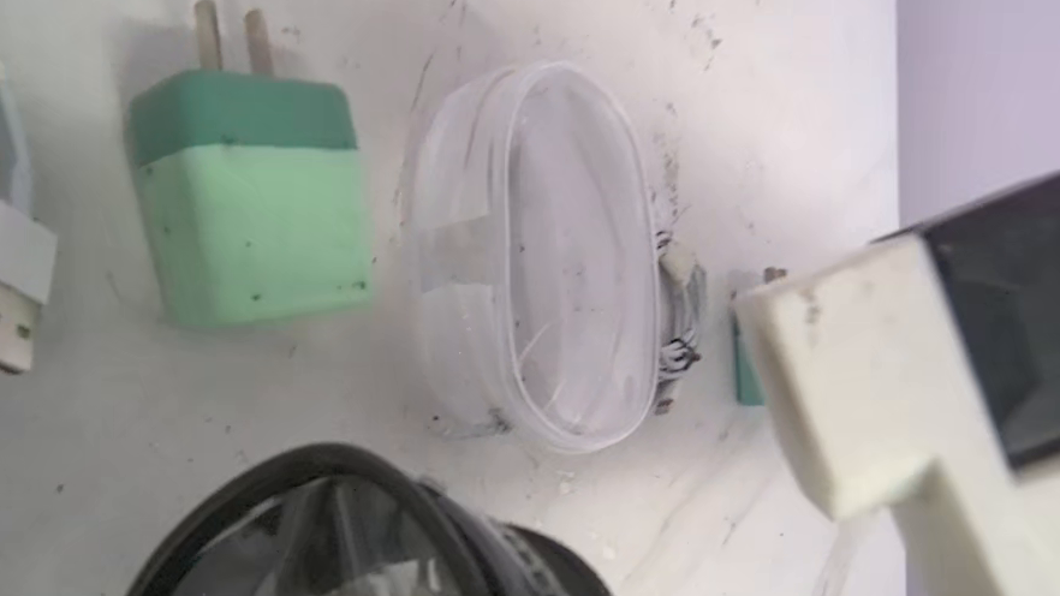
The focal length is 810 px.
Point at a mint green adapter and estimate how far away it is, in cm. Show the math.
Location: (245, 166)
Edges: (133, 178), (356, 140)
Span in the image = √((356 - 133)² + (178 - 140)²) = 226 px
Actual span ≈ 4.6 cm
Distance = focal length × actual span / span in the image = 810 × 4.6 / 226 = 16.5 cm
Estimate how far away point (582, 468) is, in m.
0.294
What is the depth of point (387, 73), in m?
0.224
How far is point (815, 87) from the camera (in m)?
0.481
